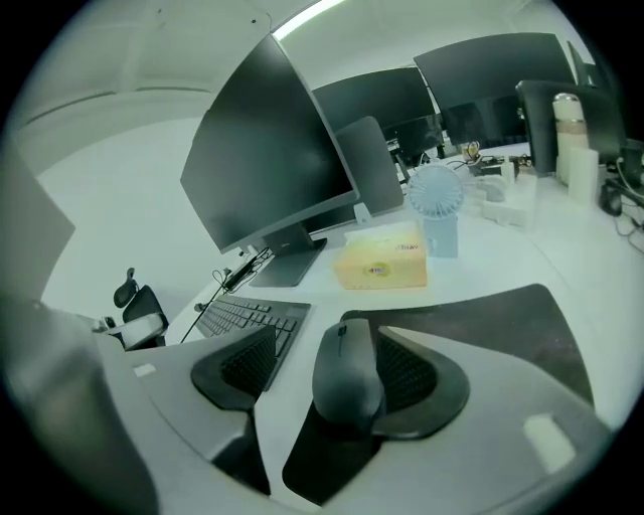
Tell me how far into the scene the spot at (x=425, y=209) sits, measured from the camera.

around 17.1 centimetres

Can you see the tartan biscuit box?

no

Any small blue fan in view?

yes

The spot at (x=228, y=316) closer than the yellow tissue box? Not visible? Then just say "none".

no

